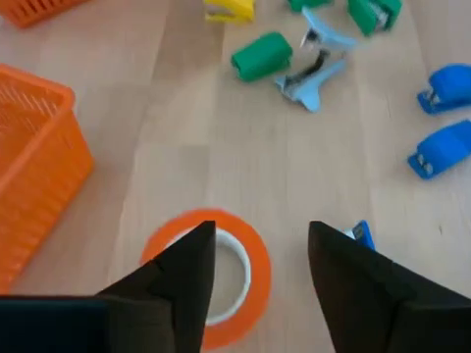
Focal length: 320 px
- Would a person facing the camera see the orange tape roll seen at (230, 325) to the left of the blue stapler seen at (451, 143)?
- no
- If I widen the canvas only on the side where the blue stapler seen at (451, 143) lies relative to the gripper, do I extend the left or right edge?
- right
